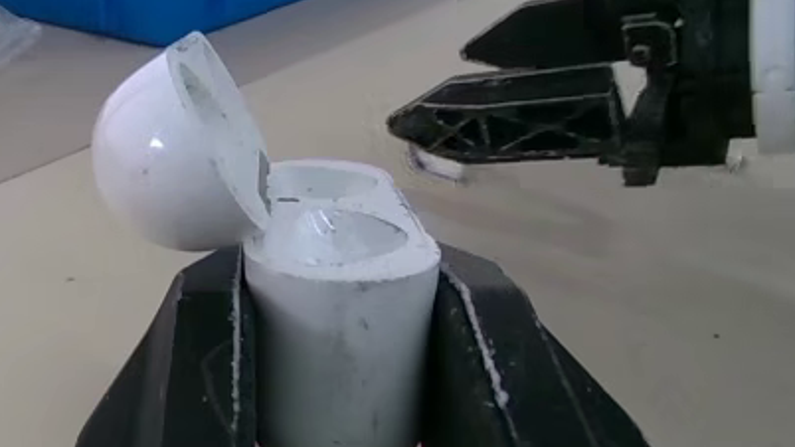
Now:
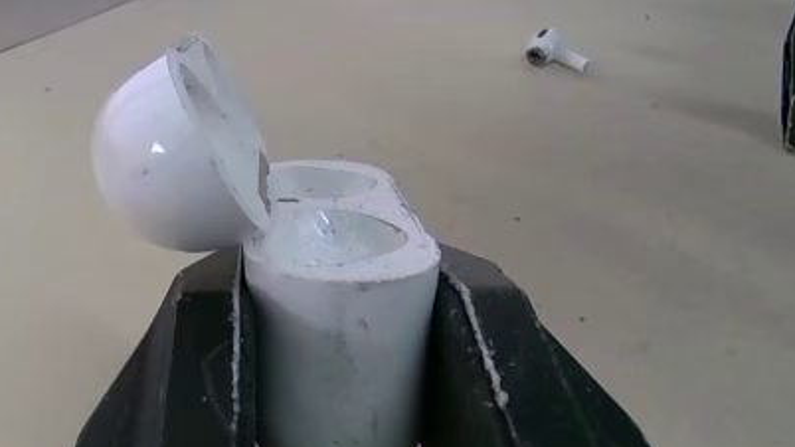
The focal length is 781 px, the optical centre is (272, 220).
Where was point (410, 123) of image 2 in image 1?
[564, 221]
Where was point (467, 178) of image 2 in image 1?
[646, 285]
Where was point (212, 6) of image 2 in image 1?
[321, 93]
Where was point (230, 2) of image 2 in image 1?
[338, 89]
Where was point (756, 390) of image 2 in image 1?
out of view
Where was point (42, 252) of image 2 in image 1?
hidden
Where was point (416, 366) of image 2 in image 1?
on the gripper
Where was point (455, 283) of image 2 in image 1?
on the gripper
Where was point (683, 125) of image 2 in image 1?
out of view
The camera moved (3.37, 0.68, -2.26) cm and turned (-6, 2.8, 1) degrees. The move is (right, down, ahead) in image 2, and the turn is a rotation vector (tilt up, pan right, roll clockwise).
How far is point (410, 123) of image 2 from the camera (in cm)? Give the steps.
Match in image 1: (564, 221)
Lens distortion: small
Without the rotation = (564, 221) rotated by (6, -2.8, -1) degrees = (522, 135)
Disparity in x = 522 - 410 = 112 px
Pixels from centre = 522 - 272 = 250 px
Depth = (focal length * move right - pixels from centre * move ahead) / disparity = (781 * 3.37 - 250 * (-2.26)) / 112 = (2631.97 - (-565)) / 112 = 3196.97 / 112 = 28.5 cm
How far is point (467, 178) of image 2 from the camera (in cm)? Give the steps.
Match in image 1: (646, 285)
Lens distortion: small
Without the rotation = (646, 285) rotated by (6, -2.8, -1) degrees = (599, 196)
Disparity in x = 599 - 467 = 132 px
Pixels from centre = 599 - 272 = 327 px
Depth = (focal length * move right - pixels from centre * move ahead) / disparity = (781 * 3.37 - 327 * (-2.26)) / 132 = (2631.97 - (-739.02)) / 132 = 3370.99 / 132 = 25.5 cm
